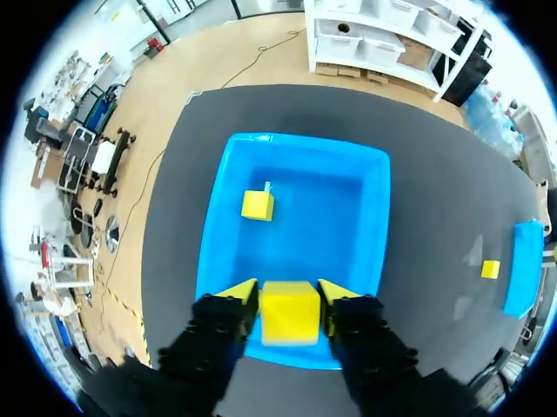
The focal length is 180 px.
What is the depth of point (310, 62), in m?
1.04
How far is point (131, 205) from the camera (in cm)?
117.4
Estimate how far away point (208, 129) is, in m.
0.27
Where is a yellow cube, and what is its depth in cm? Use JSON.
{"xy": [258, 204], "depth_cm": 20.3}
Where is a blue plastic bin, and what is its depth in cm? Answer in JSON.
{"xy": [325, 232], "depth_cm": 22.1}
